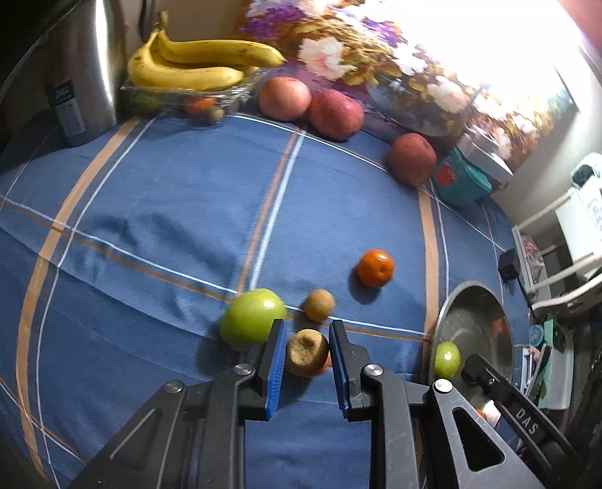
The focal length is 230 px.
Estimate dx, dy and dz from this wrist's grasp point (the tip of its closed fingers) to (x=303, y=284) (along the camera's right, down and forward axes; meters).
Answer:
(-0.001, -0.017, 0.075)

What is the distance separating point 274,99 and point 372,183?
6.83 inches

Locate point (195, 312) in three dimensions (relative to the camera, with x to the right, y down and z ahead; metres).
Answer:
(-0.087, 0.038, 0.167)

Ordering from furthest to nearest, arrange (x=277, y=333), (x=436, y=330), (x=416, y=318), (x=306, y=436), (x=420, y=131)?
(x=420, y=131)
(x=416, y=318)
(x=436, y=330)
(x=306, y=436)
(x=277, y=333)

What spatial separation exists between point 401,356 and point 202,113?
0.365 meters

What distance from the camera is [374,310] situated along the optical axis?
8.63 inches

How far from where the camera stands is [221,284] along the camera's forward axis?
0.182 m

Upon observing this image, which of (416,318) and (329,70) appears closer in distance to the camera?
(416,318)

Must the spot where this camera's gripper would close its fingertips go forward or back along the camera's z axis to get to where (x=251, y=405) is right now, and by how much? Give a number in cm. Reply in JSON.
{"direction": "back", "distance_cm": 6.6}

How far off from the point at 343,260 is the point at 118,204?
0.782ft

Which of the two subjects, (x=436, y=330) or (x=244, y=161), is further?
(x=244, y=161)

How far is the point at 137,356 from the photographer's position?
13.7 centimetres

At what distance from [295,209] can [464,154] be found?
294 millimetres

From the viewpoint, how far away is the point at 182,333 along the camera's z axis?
15.7 centimetres

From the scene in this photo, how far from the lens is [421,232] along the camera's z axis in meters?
0.283

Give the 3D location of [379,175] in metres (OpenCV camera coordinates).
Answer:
(0.105, -0.125, 0.297)

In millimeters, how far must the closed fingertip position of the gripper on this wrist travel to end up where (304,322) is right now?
65

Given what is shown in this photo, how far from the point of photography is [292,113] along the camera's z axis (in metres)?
0.263

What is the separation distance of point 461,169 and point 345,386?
0.379m

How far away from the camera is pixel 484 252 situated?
34.5 cm

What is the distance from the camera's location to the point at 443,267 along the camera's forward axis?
275 millimetres

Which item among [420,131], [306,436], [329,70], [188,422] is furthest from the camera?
[420,131]

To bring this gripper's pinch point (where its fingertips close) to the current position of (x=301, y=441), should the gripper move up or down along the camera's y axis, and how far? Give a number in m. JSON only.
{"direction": "down", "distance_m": 0.114}

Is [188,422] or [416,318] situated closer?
[188,422]

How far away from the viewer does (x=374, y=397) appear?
0.067 metres

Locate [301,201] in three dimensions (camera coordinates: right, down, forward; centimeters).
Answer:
(-0.3, -6.7, 23.7)

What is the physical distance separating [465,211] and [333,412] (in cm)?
41.7
